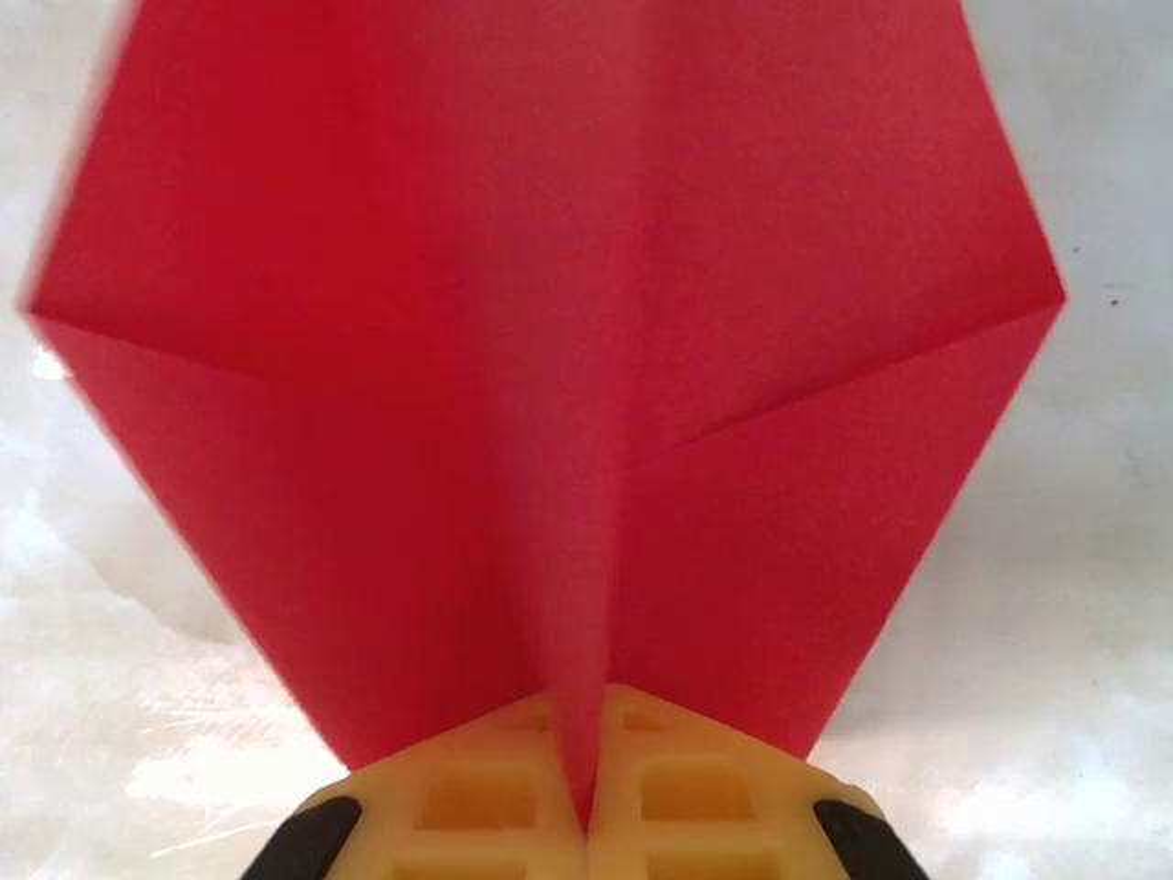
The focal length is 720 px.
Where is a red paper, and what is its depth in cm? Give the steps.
Location: (559, 347)
Edges: (90, 401), (1007, 401)
Size in pixels = 1007 − 90 = 917 px
Real size ≈ 10.9 cm
Distance = focal length × real size / size in pixels = 720 × 10.9 / 917 = 8.6 cm
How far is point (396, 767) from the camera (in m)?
0.069
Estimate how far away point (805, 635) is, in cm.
9.3
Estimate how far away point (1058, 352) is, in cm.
8.2
